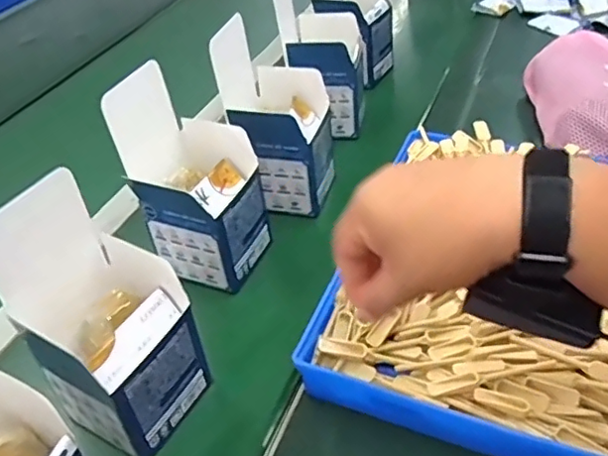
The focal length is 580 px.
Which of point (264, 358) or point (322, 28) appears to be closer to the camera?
point (264, 358)

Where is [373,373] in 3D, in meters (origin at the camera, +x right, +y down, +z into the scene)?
(0.050, 0.105, 0.421)

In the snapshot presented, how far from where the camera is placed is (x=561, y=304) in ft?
0.989

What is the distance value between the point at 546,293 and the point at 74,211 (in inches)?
11.84

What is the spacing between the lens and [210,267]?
52.0 cm

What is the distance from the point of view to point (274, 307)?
64.1 cm

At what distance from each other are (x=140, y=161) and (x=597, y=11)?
2.429ft

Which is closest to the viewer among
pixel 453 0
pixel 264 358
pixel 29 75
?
pixel 264 358

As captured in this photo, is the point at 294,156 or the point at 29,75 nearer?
the point at 294,156

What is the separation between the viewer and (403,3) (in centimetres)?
113.2

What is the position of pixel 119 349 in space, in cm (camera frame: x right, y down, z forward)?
(-12.1, 8.0, 38.2)

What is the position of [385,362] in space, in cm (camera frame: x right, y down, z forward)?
(6.1, 10.0, 43.6)

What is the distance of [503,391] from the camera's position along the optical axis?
0.404 meters

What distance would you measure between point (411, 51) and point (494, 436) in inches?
36.81

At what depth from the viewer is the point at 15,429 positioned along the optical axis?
13.98 inches

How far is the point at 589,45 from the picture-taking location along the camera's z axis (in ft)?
2.255

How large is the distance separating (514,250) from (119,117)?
32.3 centimetres

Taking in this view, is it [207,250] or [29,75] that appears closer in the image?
[207,250]

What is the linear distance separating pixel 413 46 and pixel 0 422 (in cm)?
102.6

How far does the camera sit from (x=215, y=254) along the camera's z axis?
507mm

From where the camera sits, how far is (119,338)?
1.261ft

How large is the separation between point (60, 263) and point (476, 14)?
2.617 ft

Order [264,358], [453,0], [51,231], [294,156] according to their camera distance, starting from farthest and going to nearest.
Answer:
[453,0] > [264,358] > [294,156] > [51,231]
